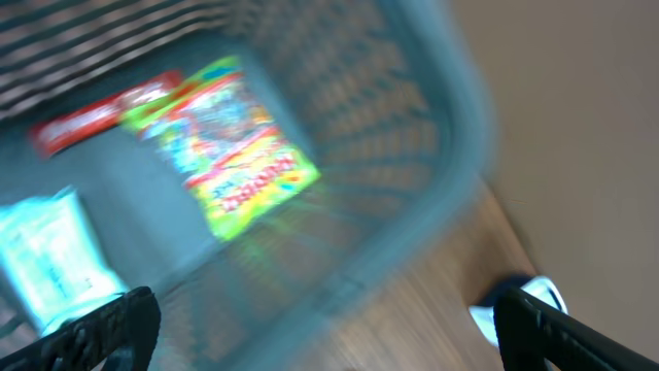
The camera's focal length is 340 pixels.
<question>If the camera image is displayed rotated a half-turn, which side, right or left, would the red bar near (103, 108) be on relative to the colourful packet near (242, 144)?</question>
<answer>right</answer>
<question>Suppose someone at the camera is told the colourful packet near (242, 144) is leftward of the red bar near (103, 108). Were they told the truth?</question>
<answer>no</answer>
<question>To protect a centred gripper from the pale blue pouch near (46, 257), on which side should a bumper pad go, right or left?</question>
<answer>left</answer>
<question>If you crop this photo a little at a time from the top edge, which of the colourful packet near (242, 144) or the pale blue pouch near (46, 257) gets cut off first?</question>
<answer>the colourful packet</answer>
